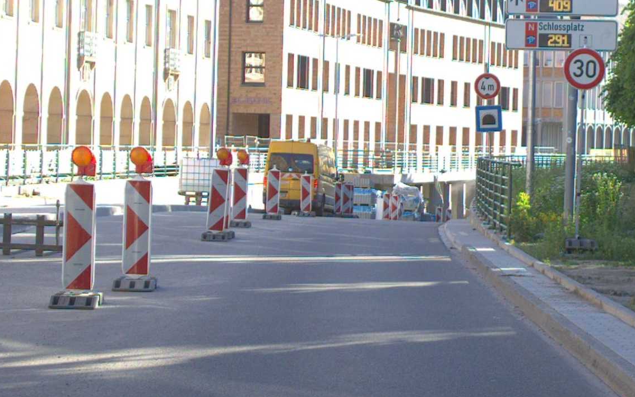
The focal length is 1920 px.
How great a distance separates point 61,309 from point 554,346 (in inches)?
195

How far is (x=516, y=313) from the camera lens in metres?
18.8

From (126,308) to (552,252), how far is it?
969cm

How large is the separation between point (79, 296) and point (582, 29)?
572 inches

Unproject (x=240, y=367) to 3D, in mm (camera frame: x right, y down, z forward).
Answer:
(-547, 1199, 13749)

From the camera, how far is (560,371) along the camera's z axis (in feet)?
45.0

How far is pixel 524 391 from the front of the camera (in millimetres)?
12559

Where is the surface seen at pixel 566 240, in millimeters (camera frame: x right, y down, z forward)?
(3466, 577, 26616)

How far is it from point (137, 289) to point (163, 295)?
0.29m

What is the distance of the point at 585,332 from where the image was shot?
15.2 metres

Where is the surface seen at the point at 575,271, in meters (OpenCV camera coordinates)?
(3.04, 0.85, 22.58)

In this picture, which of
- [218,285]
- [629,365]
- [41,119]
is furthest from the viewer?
[41,119]

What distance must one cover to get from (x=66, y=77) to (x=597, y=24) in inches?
1982

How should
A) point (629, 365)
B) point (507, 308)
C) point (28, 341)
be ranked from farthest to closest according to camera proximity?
point (507, 308) > point (28, 341) > point (629, 365)

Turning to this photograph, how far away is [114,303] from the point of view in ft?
59.9

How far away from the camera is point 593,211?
31880 millimetres

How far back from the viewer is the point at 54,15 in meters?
77.3

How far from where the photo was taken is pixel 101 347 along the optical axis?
15.0 metres

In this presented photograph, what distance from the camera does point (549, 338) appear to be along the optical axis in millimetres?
16244

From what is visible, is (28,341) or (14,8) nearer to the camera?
(28,341)

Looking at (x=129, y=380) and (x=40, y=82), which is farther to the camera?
(x=40, y=82)

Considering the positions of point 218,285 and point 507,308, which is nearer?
point 507,308

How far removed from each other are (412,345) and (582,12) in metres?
16.3
